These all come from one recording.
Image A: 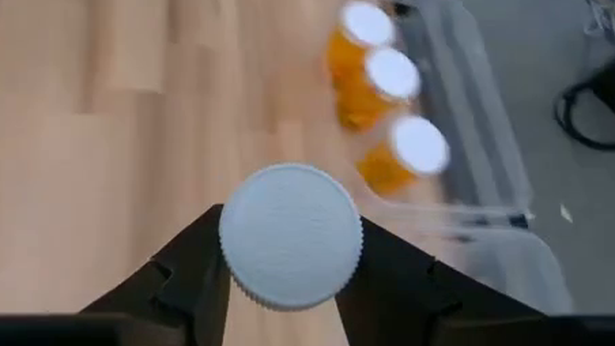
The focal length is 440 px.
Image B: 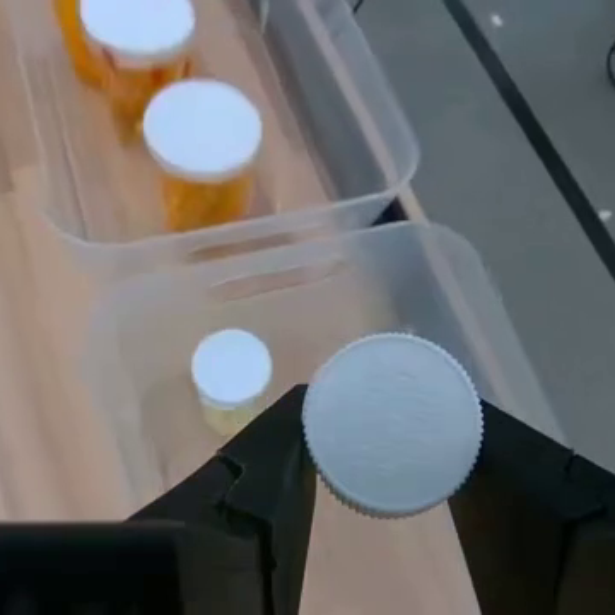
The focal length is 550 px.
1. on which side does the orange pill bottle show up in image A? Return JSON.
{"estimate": "right"}
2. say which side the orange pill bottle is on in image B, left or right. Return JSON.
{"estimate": "left"}
